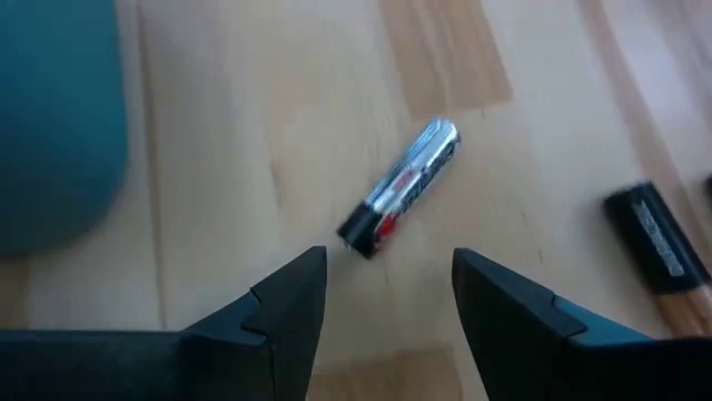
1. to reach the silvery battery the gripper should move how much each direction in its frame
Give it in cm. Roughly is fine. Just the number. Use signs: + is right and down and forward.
+0, -2, +1
